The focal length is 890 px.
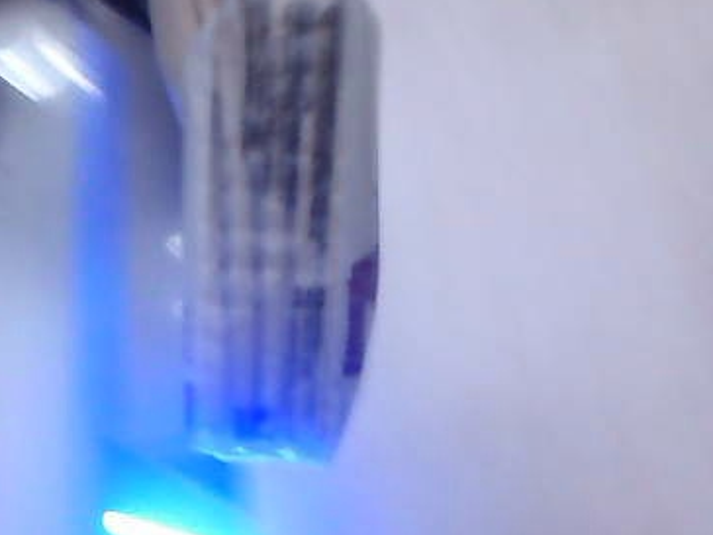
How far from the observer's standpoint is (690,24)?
0.354 m

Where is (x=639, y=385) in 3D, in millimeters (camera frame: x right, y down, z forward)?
(102, 43, 316)

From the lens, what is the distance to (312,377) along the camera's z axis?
0.140 m

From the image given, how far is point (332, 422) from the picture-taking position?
144 mm

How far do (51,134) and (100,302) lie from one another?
0.098 m

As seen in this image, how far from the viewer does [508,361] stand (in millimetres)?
336

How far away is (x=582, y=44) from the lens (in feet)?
1.211

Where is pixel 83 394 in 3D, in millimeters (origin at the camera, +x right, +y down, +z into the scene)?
(-118, 55, 406)

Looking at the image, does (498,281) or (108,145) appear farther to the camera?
(108,145)

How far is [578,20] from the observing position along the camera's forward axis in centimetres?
37.3

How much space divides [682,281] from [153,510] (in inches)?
8.99

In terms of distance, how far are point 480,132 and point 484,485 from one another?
145 mm

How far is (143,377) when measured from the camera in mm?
398

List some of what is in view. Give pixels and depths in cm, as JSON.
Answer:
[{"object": "packet", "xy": [279, 224], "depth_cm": 13.4}]

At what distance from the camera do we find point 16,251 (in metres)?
0.442

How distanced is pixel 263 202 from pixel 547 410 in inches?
8.59

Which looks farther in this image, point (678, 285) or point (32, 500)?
point (32, 500)

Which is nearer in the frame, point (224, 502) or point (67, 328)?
point (224, 502)
